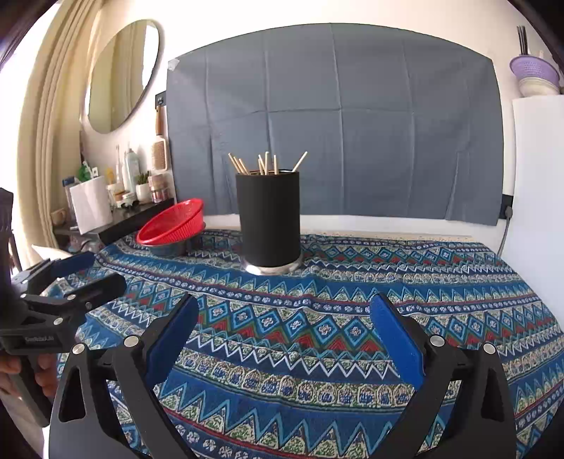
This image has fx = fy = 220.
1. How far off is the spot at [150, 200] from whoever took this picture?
68.9 cm.
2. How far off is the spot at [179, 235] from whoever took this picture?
39.8 cm.
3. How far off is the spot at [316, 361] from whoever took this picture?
19.7 cm.
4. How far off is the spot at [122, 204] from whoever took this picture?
63.4 cm.
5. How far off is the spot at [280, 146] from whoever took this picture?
57.5 cm.
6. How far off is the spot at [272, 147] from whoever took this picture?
58.0 cm.
